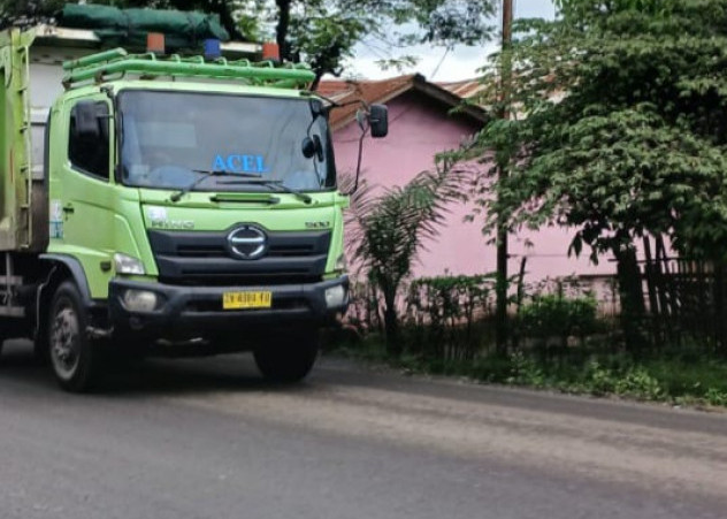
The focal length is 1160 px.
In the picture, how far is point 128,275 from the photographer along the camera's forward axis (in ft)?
31.6

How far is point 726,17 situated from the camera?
38.7 ft

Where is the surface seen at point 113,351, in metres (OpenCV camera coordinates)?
(-2.21, 0.81, 10.20)

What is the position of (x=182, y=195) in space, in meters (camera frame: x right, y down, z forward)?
(-1.51, -0.54, 9.64)

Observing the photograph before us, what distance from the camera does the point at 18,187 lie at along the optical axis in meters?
10.9

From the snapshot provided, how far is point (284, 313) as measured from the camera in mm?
9992

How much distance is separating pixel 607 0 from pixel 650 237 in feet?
9.17

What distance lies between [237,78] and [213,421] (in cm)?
356

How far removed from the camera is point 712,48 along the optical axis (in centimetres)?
1137

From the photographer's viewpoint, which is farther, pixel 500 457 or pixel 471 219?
pixel 471 219

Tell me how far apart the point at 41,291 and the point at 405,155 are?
1033 cm

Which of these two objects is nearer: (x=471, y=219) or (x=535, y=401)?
(x=535, y=401)

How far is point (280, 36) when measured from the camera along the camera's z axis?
16.5 meters

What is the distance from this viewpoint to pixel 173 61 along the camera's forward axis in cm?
1044

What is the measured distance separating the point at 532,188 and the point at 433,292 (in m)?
2.26

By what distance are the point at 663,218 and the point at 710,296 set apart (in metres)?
1.11

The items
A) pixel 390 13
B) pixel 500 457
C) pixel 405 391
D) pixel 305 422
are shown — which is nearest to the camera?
pixel 500 457

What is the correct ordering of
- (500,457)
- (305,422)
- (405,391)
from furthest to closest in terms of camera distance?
(405,391)
(305,422)
(500,457)

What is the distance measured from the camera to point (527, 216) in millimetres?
11617

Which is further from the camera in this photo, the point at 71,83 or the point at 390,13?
the point at 390,13

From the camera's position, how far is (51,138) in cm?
1064

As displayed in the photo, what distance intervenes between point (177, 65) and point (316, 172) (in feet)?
5.17

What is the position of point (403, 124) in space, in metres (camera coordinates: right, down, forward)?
(0.69, -2.33, 20.05)
